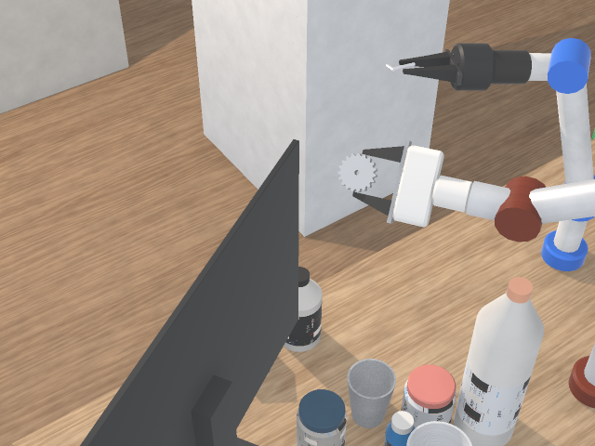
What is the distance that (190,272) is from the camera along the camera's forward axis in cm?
249.6

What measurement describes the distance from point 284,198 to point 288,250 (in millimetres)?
105

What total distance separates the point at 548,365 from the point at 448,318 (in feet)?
0.57

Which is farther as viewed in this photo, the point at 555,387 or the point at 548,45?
the point at 548,45

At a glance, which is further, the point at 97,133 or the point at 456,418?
the point at 97,133

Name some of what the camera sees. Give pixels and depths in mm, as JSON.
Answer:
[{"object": "gear", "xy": [351, 176], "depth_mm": 1253}, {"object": "jar", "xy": [321, 419], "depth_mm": 1209}]

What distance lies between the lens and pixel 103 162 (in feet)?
9.29

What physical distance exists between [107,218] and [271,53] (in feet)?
2.43

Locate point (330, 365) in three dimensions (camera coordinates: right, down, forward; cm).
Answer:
(5.2, 22.5, 140.4)

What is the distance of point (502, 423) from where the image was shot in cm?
125.0

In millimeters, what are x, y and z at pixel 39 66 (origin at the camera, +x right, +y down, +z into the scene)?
(-862, -524, 2982)

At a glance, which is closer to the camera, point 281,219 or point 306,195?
point 281,219

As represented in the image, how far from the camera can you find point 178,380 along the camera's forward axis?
3.128ft

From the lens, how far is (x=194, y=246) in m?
2.57

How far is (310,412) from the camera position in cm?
121.7

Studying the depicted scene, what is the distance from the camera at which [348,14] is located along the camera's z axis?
2152mm

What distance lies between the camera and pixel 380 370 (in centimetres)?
130.6

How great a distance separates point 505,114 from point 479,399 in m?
1.94
